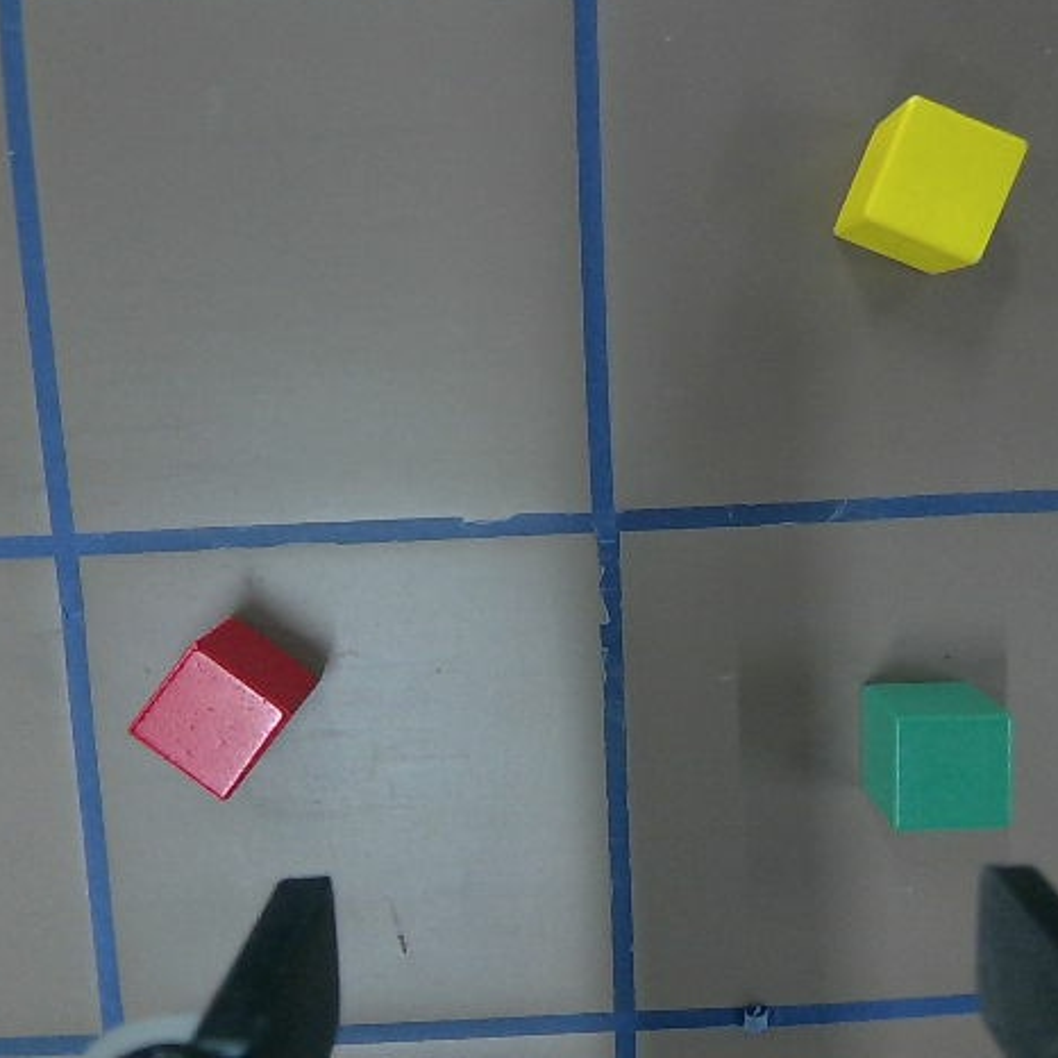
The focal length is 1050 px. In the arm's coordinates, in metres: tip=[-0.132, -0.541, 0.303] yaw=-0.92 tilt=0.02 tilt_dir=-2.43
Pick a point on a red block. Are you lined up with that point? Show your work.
Red block: at (234, 689)
Going straight down, the gripper lands at: (594, 554)
Error right in the image ≈ -0.149 m
Error up in the image ≈ -0.047 m
Image right, in the arm's axes = (cos(yaw), sin(yaw)) = (cos(-0.92), sin(-0.92)) = (0.606, -0.796)
Image up, in the arm's axes = (-sin(yaw), cos(yaw)) = (0.796, 0.606)
Move = error right × image right + error up × image up = -0.149 × (0.606, -0.796) + (-0.047) × (0.796, 0.606) = (-0.128, 0.090) m
Target = tip + move = (-0.132, -0.541) + (-0.128, 0.090) = (-0.260, -0.451) m
Distance to move = √((-0.128)² + 0.090²) = 0.156 m
Lined up (within 0.02 m)? 0.156 ≥ 0.02, so no
